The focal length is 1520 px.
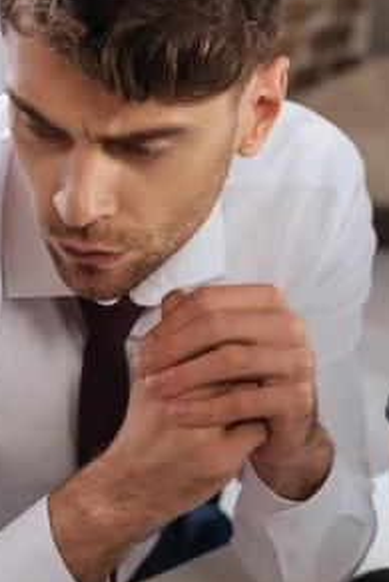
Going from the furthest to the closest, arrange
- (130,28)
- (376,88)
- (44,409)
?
1. (376,88)
2. (44,409)
3. (130,28)

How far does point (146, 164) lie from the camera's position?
1.12 meters

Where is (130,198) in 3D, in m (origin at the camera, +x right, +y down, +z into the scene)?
(-0.05, -0.07, 1.13)

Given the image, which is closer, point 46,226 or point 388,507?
point 46,226

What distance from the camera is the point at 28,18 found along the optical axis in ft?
3.54

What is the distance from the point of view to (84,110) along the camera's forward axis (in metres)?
1.08

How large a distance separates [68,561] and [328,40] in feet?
8.56

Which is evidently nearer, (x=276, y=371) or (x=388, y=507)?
(x=276, y=371)

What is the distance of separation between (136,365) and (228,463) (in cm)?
10

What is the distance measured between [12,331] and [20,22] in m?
0.29

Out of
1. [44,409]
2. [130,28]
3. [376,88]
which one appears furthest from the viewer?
[376,88]

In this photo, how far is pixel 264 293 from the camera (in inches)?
44.3

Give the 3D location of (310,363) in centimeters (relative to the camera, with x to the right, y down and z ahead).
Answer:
(9, 5, 115)

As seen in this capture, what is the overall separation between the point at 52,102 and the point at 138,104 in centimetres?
6

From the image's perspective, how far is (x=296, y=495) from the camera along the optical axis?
1.30 m

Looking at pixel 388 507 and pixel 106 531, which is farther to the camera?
pixel 388 507

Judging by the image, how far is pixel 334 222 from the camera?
4.68 feet

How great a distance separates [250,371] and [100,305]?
208 mm

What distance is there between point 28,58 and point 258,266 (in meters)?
0.40

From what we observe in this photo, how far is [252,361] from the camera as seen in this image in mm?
1117

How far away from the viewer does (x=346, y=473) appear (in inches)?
51.7

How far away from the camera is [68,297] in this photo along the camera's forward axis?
129 centimetres

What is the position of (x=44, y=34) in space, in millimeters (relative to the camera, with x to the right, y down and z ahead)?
(-103, -176, 1065)
